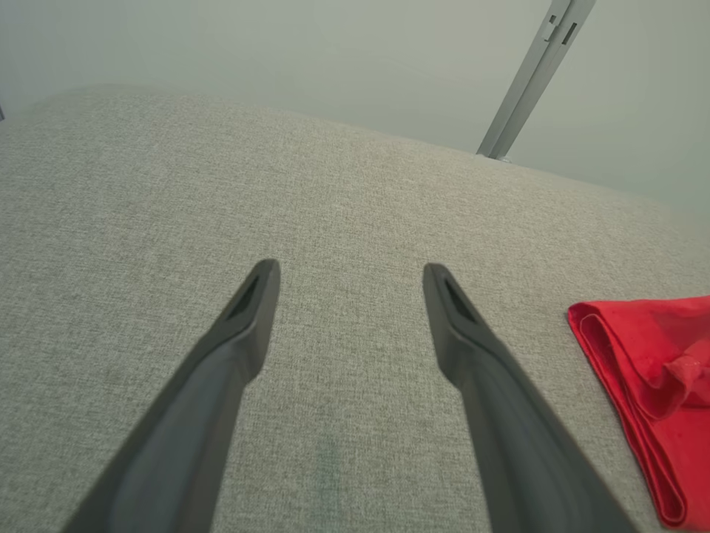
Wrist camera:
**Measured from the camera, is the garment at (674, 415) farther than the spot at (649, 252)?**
no

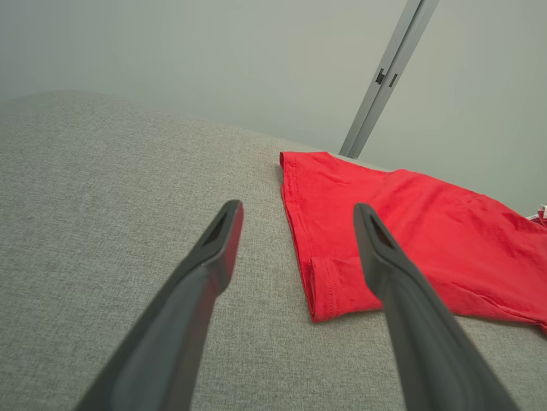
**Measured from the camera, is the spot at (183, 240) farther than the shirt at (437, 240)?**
no

